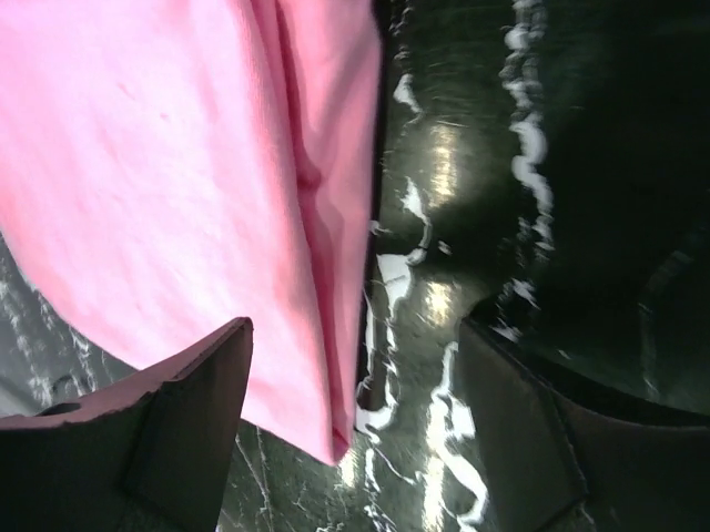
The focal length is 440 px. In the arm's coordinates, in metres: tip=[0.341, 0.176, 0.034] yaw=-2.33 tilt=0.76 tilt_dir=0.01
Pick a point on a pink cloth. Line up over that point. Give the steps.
Pink cloth: pixel (185, 139)
Spot straight below the gripper: (387, 303)
Gap right in the picture ≈ -0.068 m
Gap up in the picture ≈ 0.061 m
Picture right, in the arm's axes = (cos(yaw), sin(yaw)) = (cos(-2.33), sin(-2.33)) = (-0.688, -0.725)
Picture up, in the arm's axes = (-sin(yaw), cos(yaw)) = (0.725, -0.688)
Move = gap right × picture right + gap up × picture up = -0.068 × (-0.688, -0.725) + 0.061 × (0.725, -0.688) = (0.091, 0.007) m
Target = tip + move = (0.341, 0.176) + (0.091, 0.007) = (0.432, 0.183) m
Length of the move = √(0.091² + 0.007²) = 0.091 m
Lined up to begin with (within 0.02 m)? 0.091 ≥ 0.02, so no
